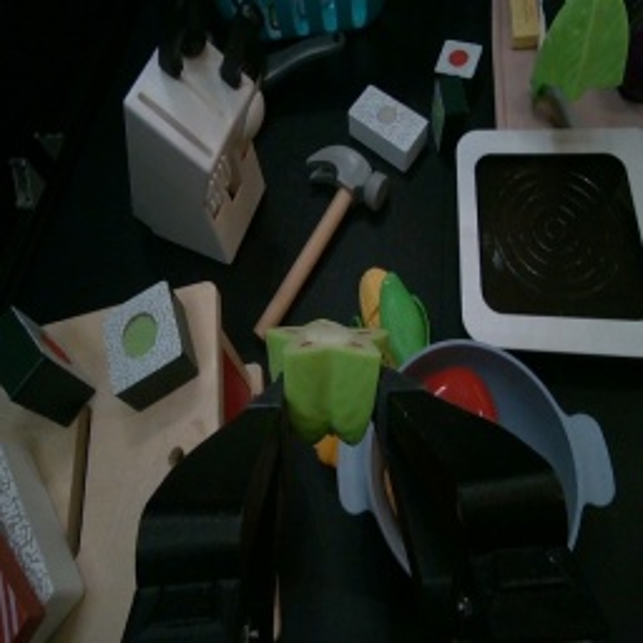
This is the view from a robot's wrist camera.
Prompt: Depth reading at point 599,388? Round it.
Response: Approximately 27 cm

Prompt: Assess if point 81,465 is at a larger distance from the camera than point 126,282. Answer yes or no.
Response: No

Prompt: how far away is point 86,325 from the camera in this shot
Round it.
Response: Approximately 22 cm

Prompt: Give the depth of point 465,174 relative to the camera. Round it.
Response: Approximately 31 cm

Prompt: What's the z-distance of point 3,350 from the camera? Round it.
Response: Approximately 18 cm

